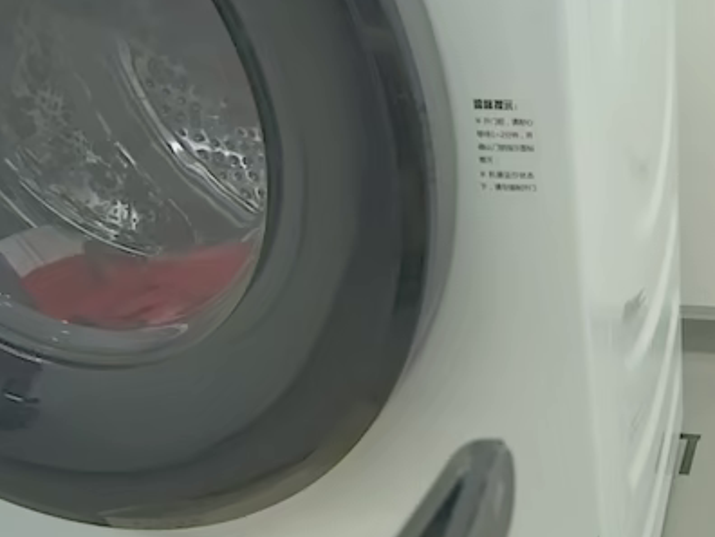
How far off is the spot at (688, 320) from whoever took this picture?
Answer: The spot at (688, 320) sits about 114.4 centimeters away.
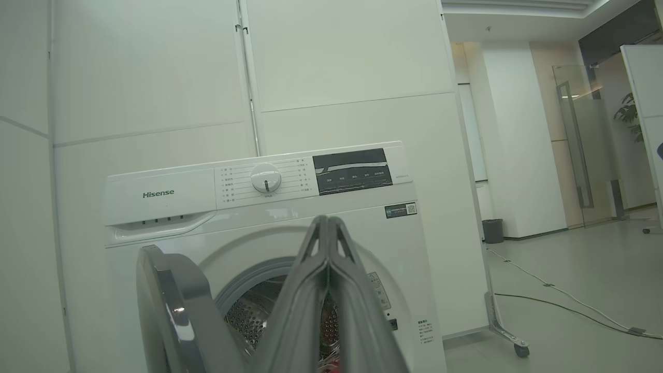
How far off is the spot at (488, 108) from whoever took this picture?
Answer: The spot at (488, 108) sits about 297.1 centimeters away.
